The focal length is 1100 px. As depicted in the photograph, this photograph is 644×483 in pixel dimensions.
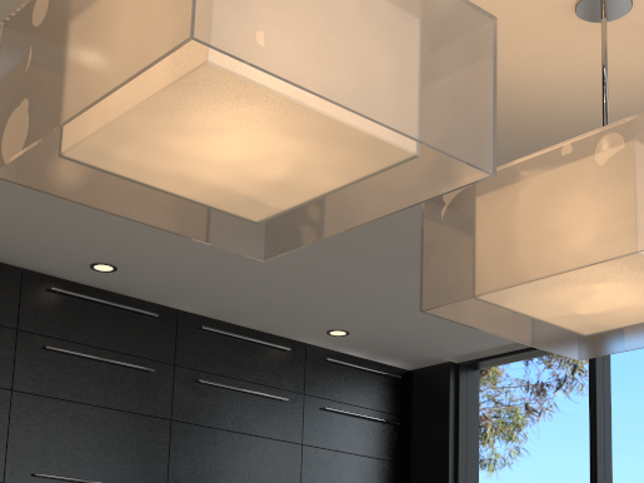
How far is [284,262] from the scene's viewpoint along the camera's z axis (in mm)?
4118

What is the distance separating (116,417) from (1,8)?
214cm

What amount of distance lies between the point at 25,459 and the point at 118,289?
0.81 m

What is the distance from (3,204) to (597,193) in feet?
7.39

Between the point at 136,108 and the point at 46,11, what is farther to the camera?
the point at 46,11

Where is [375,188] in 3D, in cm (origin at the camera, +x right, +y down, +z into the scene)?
(9, -8, 185)

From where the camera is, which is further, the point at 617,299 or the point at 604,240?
the point at 617,299

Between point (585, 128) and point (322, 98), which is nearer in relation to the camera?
point (322, 98)

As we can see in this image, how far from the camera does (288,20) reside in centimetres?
144

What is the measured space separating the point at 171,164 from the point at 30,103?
0.23 metres

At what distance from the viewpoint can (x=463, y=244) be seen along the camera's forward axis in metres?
2.25

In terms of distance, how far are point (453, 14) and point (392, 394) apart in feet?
12.8

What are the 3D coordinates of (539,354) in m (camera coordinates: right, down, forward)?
(1.01, 0.52, 5.11)

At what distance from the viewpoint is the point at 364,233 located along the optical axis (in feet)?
12.5

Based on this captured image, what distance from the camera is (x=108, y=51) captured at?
1483 mm

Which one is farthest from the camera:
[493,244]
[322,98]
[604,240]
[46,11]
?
[493,244]

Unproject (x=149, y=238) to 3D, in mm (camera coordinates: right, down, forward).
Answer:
(-607, -9, 3928)

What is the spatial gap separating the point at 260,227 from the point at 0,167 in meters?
0.53

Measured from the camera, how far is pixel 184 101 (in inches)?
60.6

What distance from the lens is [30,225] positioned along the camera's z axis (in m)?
3.85

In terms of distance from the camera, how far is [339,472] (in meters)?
5.06

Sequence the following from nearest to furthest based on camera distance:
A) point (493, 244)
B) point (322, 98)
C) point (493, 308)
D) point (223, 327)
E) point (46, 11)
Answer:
point (322, 98) → point (46, 11) → point (493, 244) → point (493, 308) → point (223, 327)

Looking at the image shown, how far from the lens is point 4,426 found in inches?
158
